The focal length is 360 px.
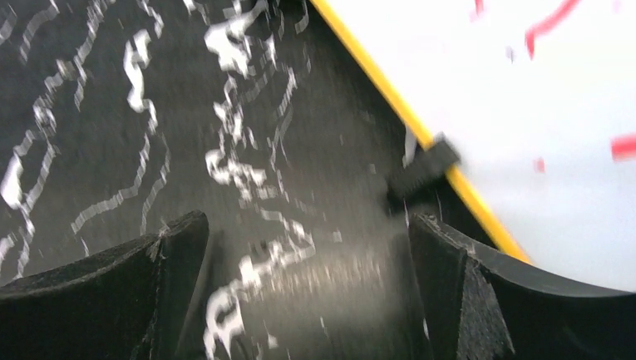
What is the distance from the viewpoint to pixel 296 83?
0.200 m

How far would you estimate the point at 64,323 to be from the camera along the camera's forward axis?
0.224 feet

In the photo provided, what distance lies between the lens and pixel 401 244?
16.7 centimetres

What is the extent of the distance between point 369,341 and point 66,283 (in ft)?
0.381

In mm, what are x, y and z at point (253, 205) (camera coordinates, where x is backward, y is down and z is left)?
(-174, 12, 31)

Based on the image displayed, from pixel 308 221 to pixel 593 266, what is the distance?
111 mm

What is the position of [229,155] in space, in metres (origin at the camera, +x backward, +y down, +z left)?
(-0.183, -0.013, 0.045)

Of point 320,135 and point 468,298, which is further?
point 320,135

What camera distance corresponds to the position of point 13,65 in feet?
0.671

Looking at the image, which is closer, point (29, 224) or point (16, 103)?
point (29, 224)

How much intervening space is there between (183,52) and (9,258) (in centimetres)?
13.2

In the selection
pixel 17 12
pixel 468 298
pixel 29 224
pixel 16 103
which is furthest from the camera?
pixel 17 12

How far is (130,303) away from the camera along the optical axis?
0.091 metres

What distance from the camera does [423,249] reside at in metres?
0.129

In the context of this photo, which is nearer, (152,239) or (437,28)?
(152,239)

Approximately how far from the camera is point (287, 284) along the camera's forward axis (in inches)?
6.30

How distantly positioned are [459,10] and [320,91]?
8.2 cm

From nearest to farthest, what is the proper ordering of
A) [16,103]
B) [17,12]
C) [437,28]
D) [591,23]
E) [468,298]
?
[468,298] < [591,23] < [437,28] < [16,103] < [17,12]

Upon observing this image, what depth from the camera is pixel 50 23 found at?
216 mm

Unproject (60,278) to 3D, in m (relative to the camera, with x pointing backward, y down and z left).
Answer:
(-0.078, 0.021, 0.056)

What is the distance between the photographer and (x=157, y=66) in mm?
204

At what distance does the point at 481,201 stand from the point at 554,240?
0.093ft

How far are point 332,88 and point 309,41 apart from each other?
35mm
